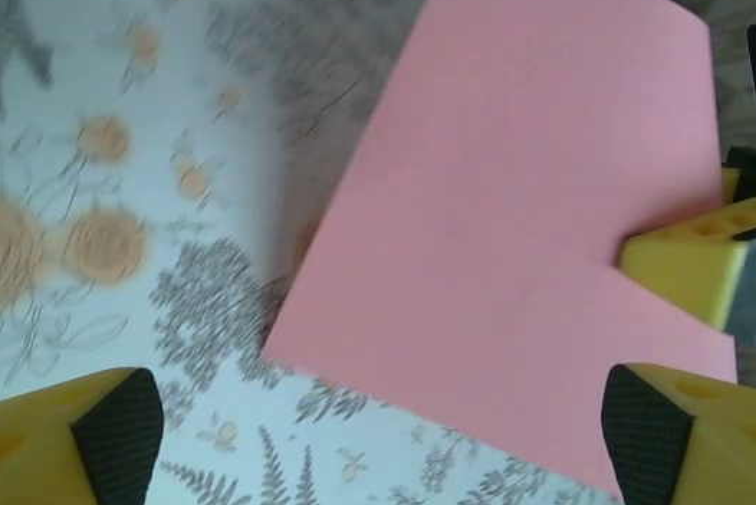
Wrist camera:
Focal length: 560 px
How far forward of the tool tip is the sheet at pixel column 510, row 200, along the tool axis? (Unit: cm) Approximately 11.7 centimeters.
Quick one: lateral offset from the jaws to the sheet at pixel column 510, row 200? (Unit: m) Right 0.050 meters.
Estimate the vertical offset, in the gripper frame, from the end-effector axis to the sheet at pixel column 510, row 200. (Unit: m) Down 0.024 meters.
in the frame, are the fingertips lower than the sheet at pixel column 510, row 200 Yes.
